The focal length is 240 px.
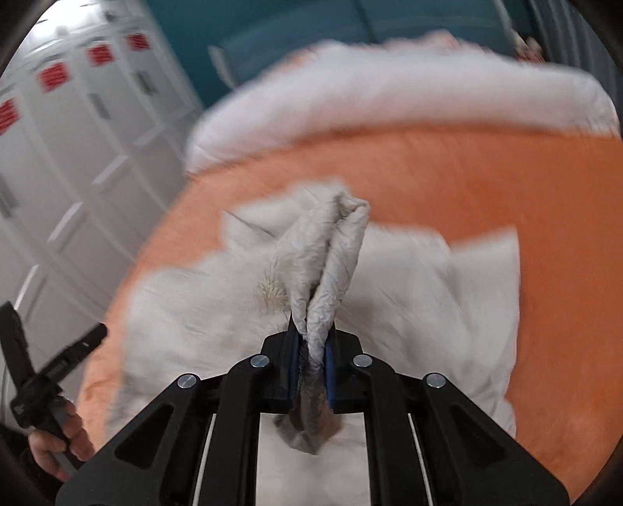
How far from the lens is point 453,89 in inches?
15.26

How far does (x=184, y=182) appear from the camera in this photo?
1.47 meters

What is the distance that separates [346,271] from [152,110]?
1.80 meters

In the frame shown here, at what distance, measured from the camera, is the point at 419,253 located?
22.2 centimetres

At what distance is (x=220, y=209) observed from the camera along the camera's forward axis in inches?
21.51

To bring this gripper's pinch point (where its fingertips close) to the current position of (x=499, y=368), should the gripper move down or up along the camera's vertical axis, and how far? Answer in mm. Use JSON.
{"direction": "down", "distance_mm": 47}

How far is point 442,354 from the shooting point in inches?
5.83

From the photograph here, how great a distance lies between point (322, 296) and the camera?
107mm

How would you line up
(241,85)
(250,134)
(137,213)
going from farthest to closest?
(241,85), (137,213), (250,134)

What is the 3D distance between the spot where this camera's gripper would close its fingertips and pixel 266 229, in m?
0.23

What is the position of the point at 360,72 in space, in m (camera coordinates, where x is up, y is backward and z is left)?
(0.458, -0.472, -0.125)

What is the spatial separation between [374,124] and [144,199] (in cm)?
131.8

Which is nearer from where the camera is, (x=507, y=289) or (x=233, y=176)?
(x=507, y=289)

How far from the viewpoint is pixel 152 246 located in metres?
0.58

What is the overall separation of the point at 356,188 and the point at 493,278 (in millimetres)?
288

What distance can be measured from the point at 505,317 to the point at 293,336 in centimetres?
16.7

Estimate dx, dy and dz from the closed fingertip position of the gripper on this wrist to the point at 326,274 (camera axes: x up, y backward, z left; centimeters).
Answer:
(2.6, 1.7, -0.6)

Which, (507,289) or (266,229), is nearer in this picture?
(507,289)

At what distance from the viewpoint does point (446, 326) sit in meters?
0.16

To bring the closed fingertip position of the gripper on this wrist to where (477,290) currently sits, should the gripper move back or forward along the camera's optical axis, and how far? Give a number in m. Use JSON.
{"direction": "forward", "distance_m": 0.035}

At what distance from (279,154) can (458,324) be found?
639 mm

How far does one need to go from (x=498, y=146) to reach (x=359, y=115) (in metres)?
0.36

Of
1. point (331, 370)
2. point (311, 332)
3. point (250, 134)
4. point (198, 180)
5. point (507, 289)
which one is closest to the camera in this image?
point (331, 370)

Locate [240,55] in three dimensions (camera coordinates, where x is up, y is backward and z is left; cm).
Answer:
(127.2, -108.8, 45.7)

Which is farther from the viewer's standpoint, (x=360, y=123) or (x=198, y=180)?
(x=198, y=180)

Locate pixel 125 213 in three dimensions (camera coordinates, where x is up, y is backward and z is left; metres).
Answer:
(0.218, -1.030, 1.048)

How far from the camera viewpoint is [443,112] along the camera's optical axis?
0.44 meters
